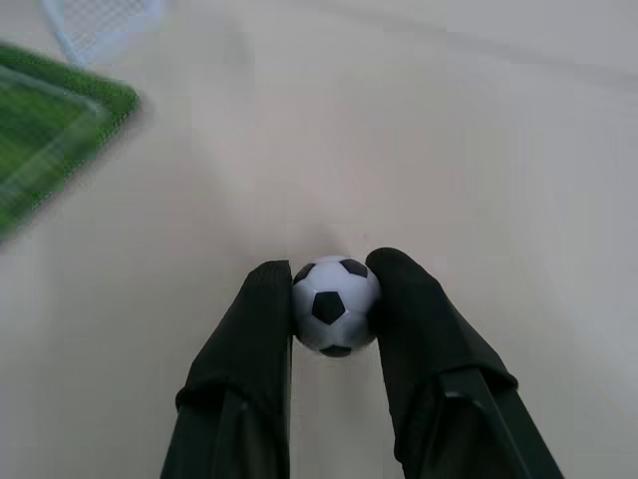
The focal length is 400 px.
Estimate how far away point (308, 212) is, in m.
0.14
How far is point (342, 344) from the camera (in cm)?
8.1
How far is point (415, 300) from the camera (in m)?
0.07
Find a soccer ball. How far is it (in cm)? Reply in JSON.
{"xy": [335, 304], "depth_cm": 8.0}
